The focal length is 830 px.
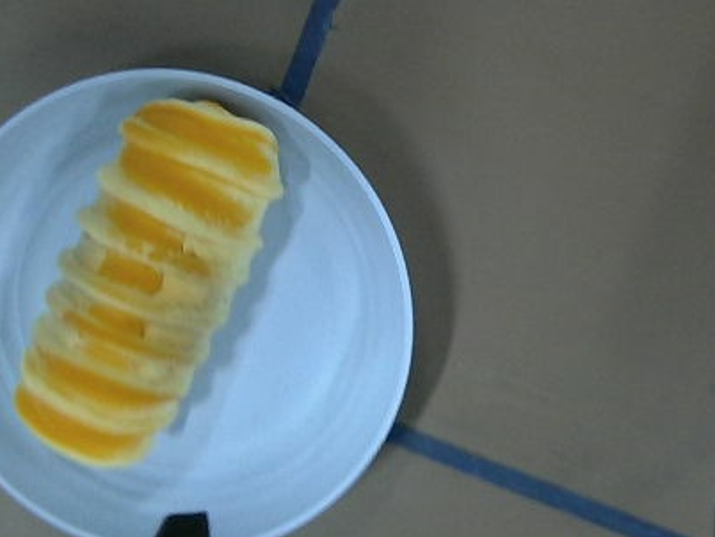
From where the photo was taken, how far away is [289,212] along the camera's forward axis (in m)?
0.339

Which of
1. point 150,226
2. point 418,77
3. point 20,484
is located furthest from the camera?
point 20,484

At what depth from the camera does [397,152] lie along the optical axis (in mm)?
334

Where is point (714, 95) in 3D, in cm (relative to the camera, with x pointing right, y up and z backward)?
(14.0, 6.8, -31.6)

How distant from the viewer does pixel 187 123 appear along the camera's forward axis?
305mm

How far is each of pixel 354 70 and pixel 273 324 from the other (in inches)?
4.33

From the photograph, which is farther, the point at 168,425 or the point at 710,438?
the point at 168,425

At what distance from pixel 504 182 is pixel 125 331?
157 mm

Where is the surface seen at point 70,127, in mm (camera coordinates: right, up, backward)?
(-114, 56, -332)

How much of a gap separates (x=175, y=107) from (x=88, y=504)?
17.2 cm

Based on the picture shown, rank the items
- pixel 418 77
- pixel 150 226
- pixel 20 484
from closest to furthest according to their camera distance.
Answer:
pixel 150 226, pixel 418 77, pixel 20 484

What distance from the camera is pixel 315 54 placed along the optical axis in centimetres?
33.2

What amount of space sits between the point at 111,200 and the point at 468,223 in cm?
13.9

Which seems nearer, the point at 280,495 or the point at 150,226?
the point at 150,226

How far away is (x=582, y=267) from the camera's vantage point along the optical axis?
33.3 cm

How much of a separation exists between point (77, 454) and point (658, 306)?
9.31 inches

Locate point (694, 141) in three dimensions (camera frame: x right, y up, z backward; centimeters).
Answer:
(13.3, 5.0, -32.0)

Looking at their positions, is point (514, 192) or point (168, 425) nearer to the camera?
point (514, 192)

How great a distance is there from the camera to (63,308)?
313mm

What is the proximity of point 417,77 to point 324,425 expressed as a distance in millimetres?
147

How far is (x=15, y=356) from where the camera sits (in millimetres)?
361

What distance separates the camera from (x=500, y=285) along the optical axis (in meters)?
0.338

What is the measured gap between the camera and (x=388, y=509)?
0.360 m
